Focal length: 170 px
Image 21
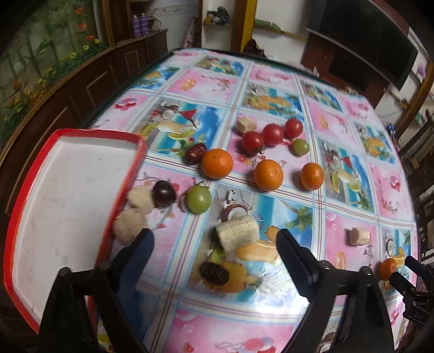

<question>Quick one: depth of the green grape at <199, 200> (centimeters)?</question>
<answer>roughly 15.8cm</answer>
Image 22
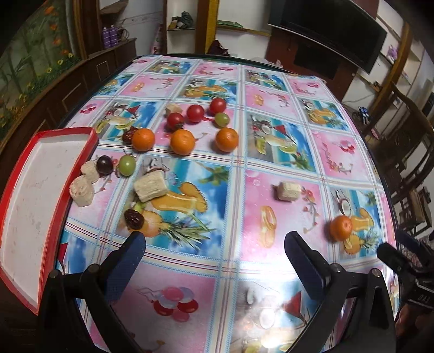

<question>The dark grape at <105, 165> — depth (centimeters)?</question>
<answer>roughly 18.6cm</answer>
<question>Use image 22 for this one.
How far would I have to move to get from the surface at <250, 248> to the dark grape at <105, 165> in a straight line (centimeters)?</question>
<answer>roughly 20.7cm</answer>
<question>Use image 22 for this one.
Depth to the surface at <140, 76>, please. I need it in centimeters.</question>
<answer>roughly 35.5cm</answer>
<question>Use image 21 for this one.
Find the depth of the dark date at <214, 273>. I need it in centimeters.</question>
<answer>roughly 13.0cm</answer>
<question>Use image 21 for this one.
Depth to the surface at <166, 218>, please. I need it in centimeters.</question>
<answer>roughly 16.6cm</answer>
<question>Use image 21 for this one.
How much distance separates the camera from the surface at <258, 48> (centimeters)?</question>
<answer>roughly 101.7cm</answer>
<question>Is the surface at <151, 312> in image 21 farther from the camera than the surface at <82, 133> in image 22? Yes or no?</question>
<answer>no</answer>
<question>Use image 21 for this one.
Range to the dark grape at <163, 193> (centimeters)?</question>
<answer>roughly 15.7cm</answer>
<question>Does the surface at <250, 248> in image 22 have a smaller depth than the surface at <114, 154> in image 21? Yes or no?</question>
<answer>yes</answer>
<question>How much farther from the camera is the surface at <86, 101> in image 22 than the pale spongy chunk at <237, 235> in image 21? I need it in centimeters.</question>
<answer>15.4cm</answer>
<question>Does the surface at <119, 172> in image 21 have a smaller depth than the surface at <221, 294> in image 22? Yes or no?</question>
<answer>no</answer>
